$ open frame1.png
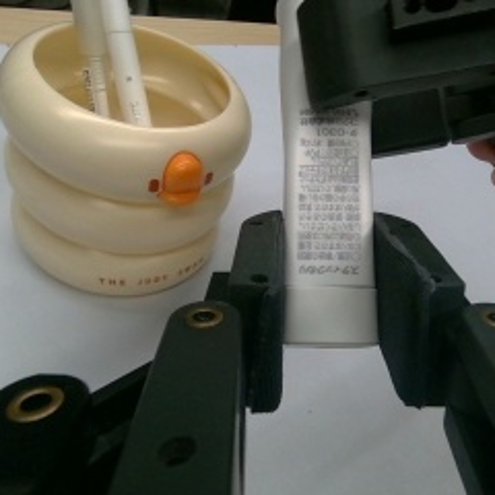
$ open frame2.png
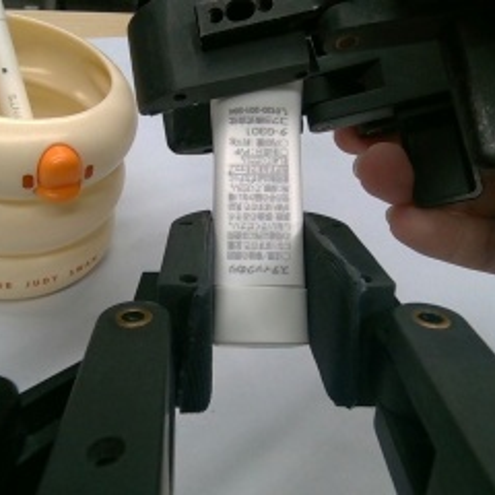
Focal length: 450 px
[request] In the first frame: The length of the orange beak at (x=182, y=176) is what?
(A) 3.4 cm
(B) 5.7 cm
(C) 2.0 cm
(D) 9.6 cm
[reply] (C) 2.0 cm
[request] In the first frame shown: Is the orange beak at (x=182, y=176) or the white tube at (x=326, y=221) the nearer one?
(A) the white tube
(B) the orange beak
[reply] (A) the white tube
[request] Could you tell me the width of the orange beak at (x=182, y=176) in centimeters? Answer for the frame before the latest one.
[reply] 1.5 cm
